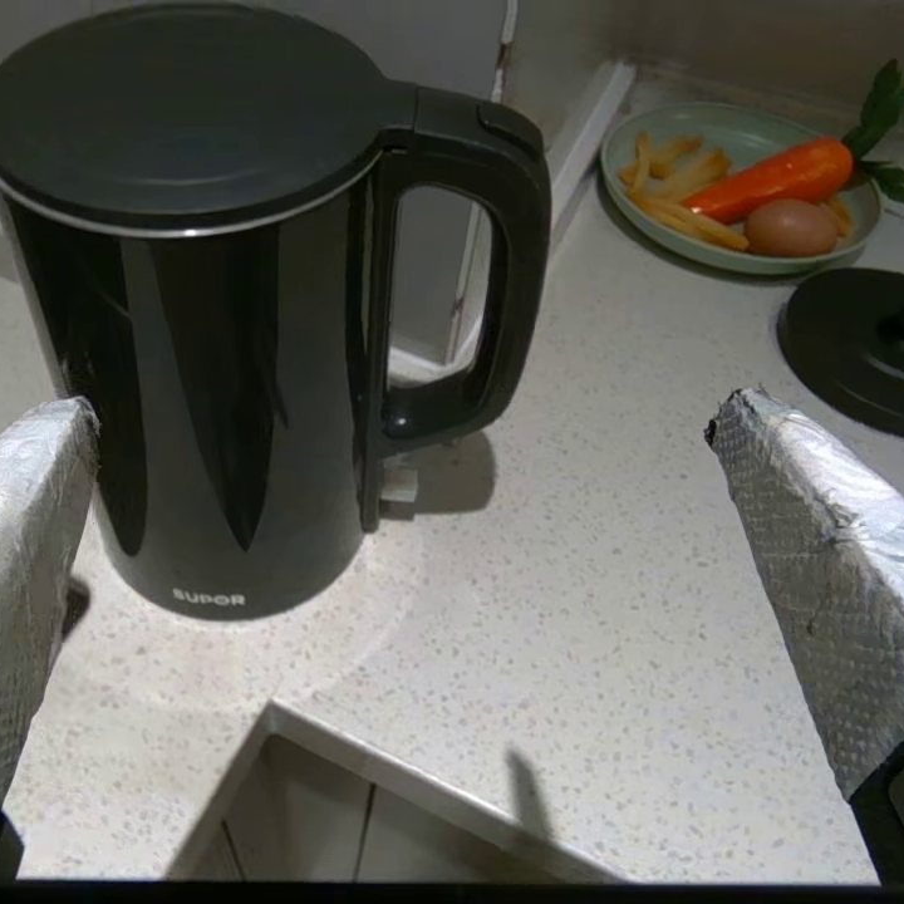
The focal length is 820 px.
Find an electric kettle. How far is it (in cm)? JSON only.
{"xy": [214, 340], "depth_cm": 26.0}
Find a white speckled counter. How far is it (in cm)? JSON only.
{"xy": [535, 603], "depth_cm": 40.1}
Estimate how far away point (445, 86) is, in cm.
32.5
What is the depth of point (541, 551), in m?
0.419
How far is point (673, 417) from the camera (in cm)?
47.7
